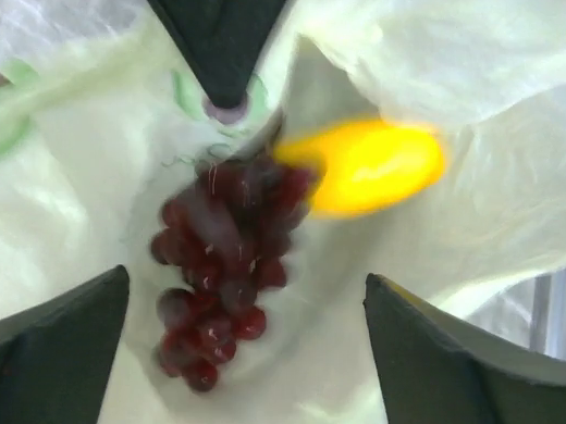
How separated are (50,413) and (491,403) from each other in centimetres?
9.2

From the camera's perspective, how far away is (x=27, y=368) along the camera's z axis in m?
0.083

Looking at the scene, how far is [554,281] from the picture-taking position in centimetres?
32.8

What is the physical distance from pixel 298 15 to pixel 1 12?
0.906 ft

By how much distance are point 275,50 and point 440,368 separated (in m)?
0.142

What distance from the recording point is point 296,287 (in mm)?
310

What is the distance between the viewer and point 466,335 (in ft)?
0.299

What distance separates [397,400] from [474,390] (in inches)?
1.76

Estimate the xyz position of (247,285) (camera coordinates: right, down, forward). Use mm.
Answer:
(-20, 42, 243)

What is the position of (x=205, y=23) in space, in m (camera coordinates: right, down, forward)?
(-0.029, -0.069, 0.157)

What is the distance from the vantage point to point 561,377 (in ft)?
0.207

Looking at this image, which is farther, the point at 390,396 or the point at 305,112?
the point at 305,112

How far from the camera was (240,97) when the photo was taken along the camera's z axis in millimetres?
183

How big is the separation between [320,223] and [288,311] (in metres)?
0.069

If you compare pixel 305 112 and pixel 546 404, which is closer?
pixel 546 404

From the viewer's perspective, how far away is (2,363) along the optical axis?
7.5cm

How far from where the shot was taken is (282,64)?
0.619 feet

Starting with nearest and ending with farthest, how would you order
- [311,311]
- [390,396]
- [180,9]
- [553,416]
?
[553,416] < [390,396] < [180,9] < [311,311]

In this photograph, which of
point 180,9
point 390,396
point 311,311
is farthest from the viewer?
point 311,311

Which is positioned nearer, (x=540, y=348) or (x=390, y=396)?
(x=390, y=396)

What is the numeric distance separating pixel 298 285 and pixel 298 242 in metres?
0.031

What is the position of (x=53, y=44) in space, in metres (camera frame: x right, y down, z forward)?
(-0.176, -0.129, 0.323)

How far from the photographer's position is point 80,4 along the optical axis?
32.9 centimetres
